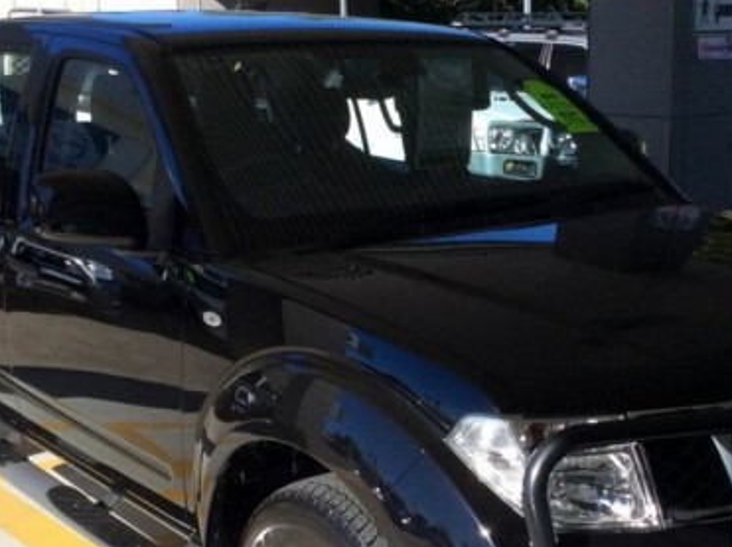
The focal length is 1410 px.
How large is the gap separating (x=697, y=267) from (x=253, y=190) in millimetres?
1233

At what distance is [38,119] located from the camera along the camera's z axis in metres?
4.77

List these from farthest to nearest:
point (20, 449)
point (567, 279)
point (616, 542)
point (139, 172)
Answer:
point (20, 449), point (139, 172), point (567, 279), point (616, 542)

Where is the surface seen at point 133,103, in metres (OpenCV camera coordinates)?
(-0.68, -0.49, 4.23)

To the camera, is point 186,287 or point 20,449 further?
point 20,449

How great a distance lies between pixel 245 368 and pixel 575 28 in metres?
11.5

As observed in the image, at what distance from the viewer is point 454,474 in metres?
2.90

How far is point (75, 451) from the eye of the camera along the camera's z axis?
473 cm

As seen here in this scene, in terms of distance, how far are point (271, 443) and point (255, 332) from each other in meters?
0.28

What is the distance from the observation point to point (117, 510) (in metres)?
4.39

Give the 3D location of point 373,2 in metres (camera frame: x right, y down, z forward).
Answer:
(0.21, -6.32, 33.76)

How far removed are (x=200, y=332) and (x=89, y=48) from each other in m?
1.20

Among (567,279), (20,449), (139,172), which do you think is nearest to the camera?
(567,279)

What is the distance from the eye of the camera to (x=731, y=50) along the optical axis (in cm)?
842

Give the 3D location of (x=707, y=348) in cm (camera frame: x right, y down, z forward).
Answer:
(75, 16, 307)

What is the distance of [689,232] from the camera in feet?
13.3

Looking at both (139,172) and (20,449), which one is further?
(20,449)

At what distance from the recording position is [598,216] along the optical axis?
166 inches

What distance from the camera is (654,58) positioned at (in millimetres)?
8283

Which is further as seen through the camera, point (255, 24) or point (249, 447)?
point (255, 24)

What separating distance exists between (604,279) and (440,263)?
16.9 inches

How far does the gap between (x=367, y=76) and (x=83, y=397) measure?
1.34 metres

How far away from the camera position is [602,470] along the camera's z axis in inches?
116
